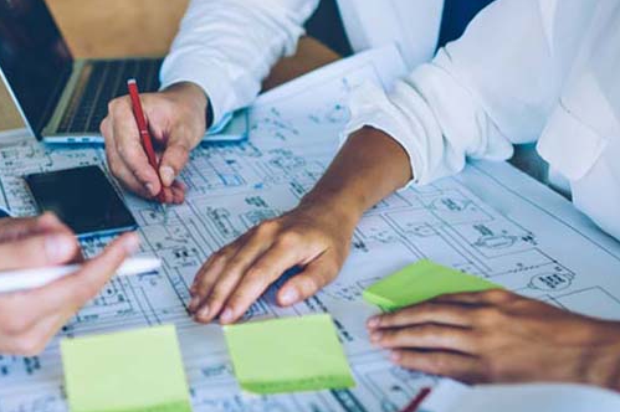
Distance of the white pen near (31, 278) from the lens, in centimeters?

roughly 89.1 cm

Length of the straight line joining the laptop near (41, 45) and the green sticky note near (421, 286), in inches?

roughly 19.8 in

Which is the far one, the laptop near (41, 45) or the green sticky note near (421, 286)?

the laptop

